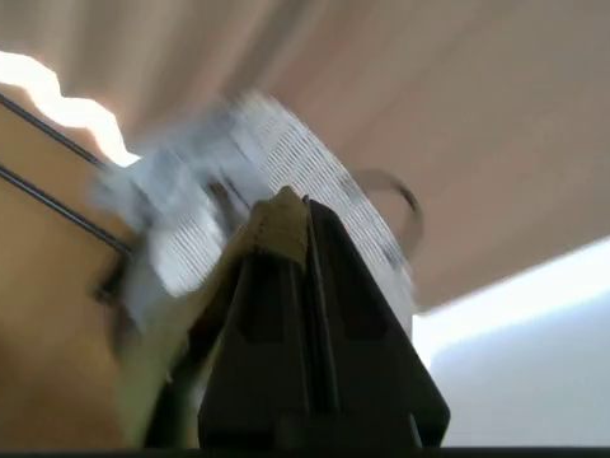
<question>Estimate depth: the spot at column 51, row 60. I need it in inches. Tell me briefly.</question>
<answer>Roughly 34.2 inches.</answer>
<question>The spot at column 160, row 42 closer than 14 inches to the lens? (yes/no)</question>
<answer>No</answer>
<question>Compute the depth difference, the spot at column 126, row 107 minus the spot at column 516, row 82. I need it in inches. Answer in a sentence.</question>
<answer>It's 6.6 inches farther away.</answer>
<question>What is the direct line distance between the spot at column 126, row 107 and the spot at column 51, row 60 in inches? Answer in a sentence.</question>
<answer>That's roughly 7.3 inches.</answer>
